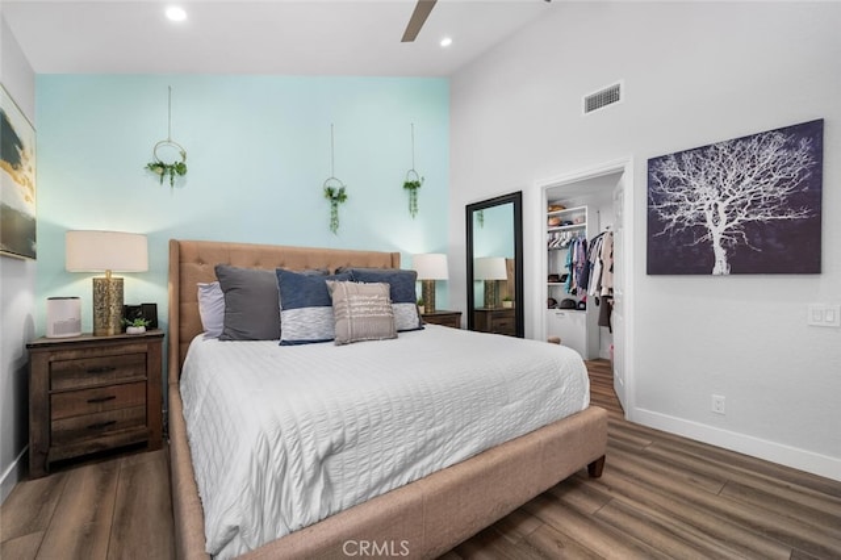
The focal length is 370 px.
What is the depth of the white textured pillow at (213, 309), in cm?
257.4
